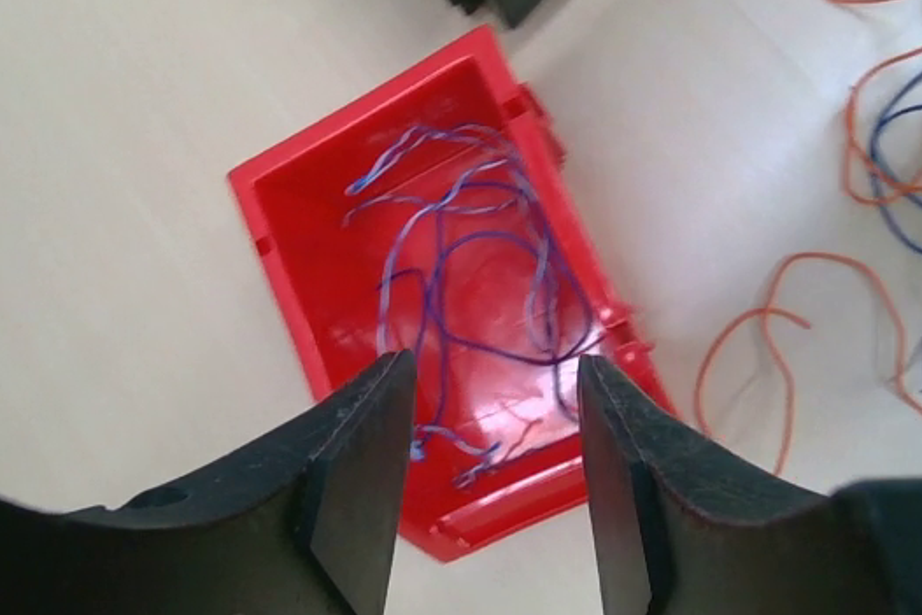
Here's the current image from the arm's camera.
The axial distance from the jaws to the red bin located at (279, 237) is 10.3cm.
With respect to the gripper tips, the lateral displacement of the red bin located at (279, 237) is 8.8cm to the left.
